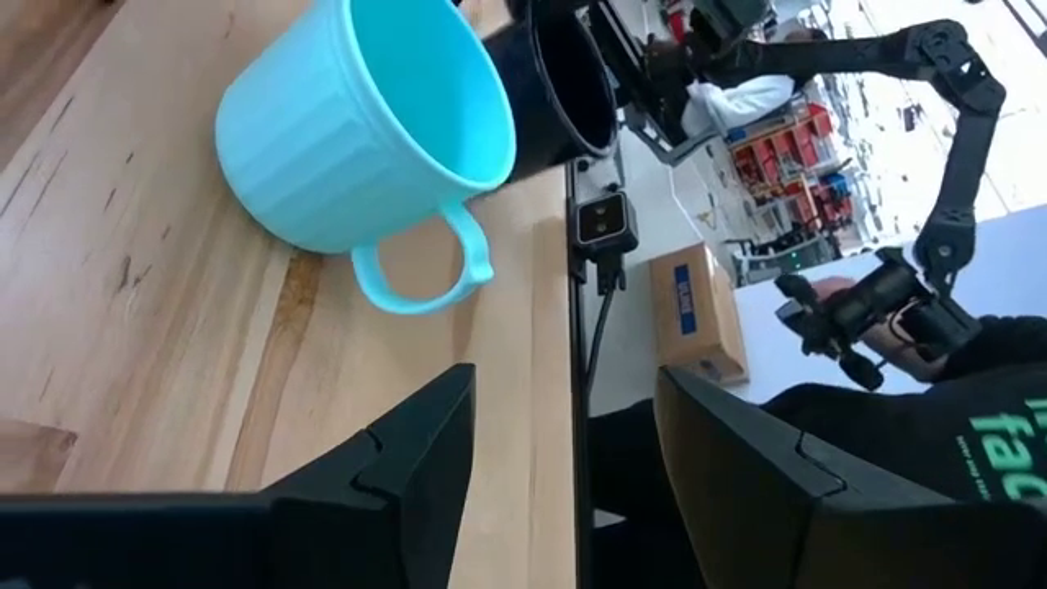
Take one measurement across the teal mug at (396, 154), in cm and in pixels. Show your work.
Real size ≈ 9.9 cm
Endpoints: (280, 37), (487, 245)
Apparent size = √((487 - 280)² + (245 - 37)²) = 293 px
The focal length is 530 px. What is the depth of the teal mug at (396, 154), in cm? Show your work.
Depth = focal length · real size / apparent size = 530 · 9.9 / 293 = 17.9 cm
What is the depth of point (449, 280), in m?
0.313
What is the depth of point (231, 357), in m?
0.193
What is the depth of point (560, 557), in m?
0.324
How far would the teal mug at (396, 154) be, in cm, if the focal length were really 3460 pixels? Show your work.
Depth = focal length · real size / apparent size = 3460 · 9.9 / 293 = 116.9 cm
